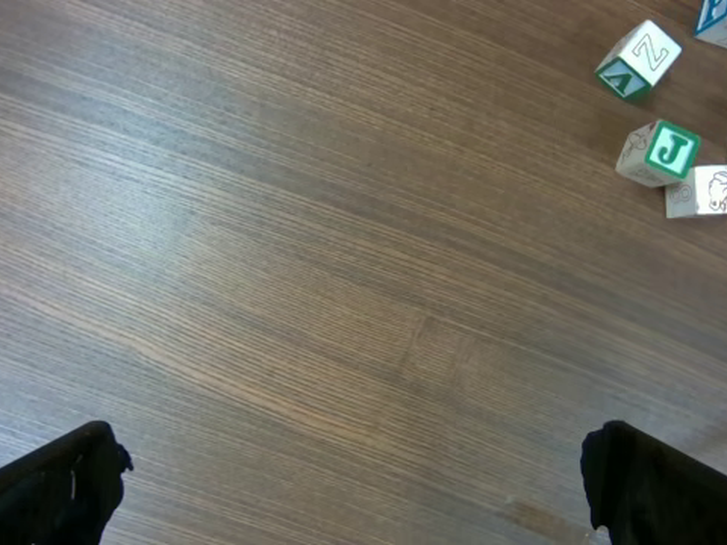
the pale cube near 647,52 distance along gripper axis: 0.265 m
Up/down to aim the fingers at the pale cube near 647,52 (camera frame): up
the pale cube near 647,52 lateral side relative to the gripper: right
